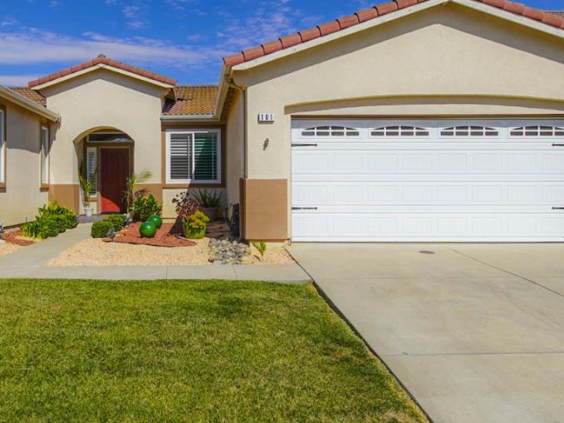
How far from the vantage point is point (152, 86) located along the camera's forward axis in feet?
58.1

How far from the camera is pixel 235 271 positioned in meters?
8.72

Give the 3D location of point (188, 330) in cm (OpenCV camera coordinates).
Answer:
(-91, 113, 557)

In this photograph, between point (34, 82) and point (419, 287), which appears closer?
point (419, 287)

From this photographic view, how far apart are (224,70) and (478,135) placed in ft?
16.1

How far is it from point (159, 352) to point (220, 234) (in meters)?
8.55

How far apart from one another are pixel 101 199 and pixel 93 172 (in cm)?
100

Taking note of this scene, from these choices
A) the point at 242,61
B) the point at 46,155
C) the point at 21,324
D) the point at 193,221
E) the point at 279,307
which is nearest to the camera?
the point at 21,324

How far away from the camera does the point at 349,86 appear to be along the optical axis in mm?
11014

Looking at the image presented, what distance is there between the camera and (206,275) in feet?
27.4

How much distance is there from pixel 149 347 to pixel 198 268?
13.0 feet

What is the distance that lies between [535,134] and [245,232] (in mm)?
5703

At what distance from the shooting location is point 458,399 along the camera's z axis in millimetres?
4354

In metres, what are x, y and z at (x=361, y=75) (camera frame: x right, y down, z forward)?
(1.39, -2.52, 11.05)

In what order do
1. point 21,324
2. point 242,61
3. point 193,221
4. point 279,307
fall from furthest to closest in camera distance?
point 193,221, point 242,61, point 279,307, point 21,324

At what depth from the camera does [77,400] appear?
12.8 feet

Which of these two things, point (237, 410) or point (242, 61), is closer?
point (237, 410)

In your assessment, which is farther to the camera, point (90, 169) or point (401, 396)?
point (90, 169)

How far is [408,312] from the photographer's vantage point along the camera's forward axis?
21.3 ft

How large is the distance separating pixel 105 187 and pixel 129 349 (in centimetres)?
1580

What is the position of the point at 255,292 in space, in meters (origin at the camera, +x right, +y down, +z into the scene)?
(-0.36, 0.99, 7.24)

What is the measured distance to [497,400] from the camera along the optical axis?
14.4 ft

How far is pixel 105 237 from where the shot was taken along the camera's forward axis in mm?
12755
